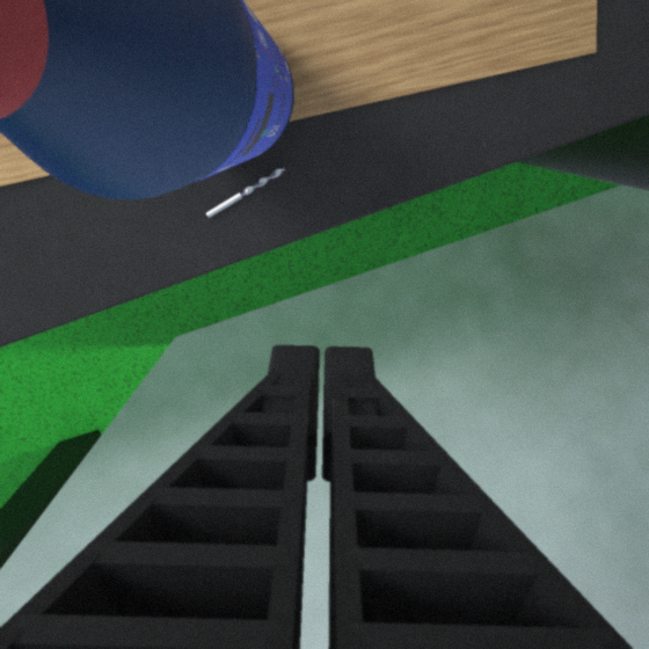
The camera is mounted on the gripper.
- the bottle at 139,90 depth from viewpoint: 95 millimeters.
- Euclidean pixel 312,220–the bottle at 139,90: 194 millimeters.
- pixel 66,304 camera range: 311 millimeters.
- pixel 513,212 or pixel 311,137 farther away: Pixel 513,212.
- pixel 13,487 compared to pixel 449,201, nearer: Pixel 449,201.
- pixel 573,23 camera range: 242 millimeters.
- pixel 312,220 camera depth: 286 millimeters.
